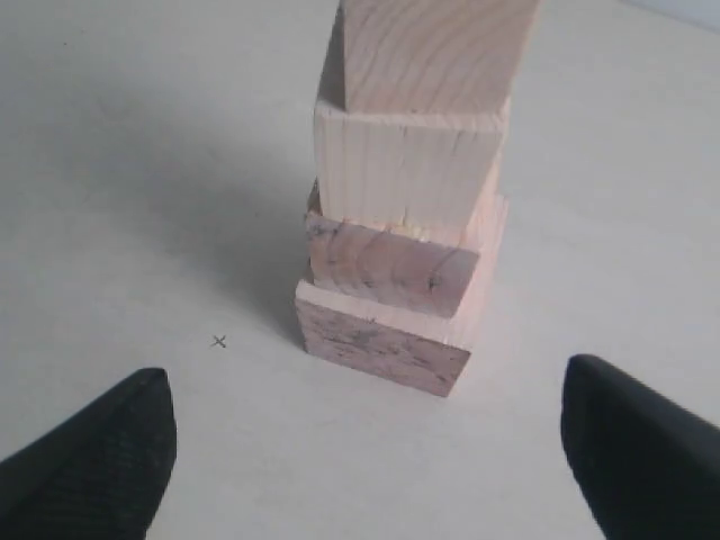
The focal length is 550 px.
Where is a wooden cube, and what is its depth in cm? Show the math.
Position in the image: (419, 55)
Endpoints: (344, 56), (520, 56)
Span in pixels = 520 - 344 = 176 px
Actual span: about 3.7 cm
Depth = focal length * actual span / span in pixels = 550 * 3.7 / 176 = 11.6 cm
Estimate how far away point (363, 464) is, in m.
0.277
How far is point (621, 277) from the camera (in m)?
0.324
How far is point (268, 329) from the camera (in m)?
0.310
